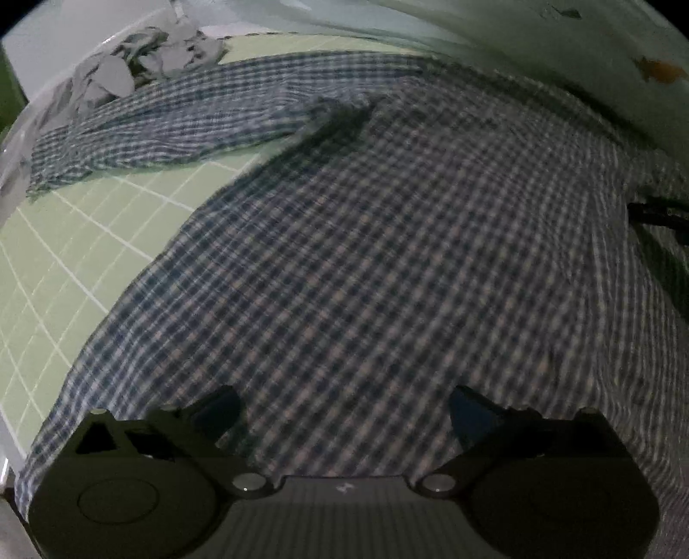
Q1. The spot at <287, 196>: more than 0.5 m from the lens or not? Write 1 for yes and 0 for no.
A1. 0

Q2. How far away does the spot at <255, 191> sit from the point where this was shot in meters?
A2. 0.212 m.

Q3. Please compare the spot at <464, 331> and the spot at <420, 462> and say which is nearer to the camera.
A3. The spot at <420, 462>.

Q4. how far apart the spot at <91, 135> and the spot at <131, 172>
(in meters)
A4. 0.132 m.

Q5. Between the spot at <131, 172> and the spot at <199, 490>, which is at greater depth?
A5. The spot at <131, 172>.

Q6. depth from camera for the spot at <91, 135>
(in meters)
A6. 0.254 m.

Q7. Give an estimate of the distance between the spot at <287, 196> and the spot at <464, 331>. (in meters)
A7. 0.145 m.

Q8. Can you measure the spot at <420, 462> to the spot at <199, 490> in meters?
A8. 0.111 m.

